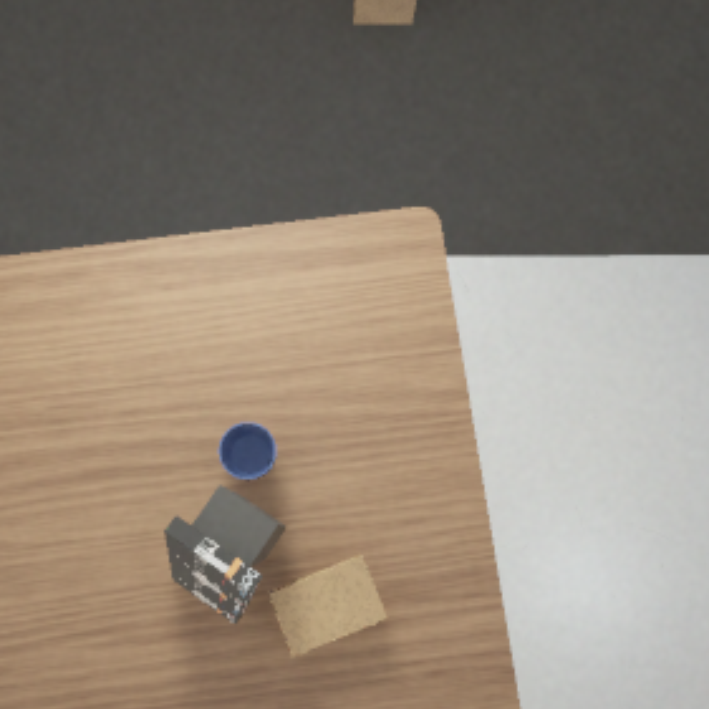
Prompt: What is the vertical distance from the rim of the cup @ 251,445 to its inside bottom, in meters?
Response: 0.030 meters

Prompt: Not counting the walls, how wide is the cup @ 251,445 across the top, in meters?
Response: 0.042 meters

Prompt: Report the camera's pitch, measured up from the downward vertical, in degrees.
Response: 14 degrees

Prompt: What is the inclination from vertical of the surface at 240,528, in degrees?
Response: 90 degrees

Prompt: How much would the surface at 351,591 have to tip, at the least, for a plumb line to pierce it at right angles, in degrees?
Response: 0 degrees

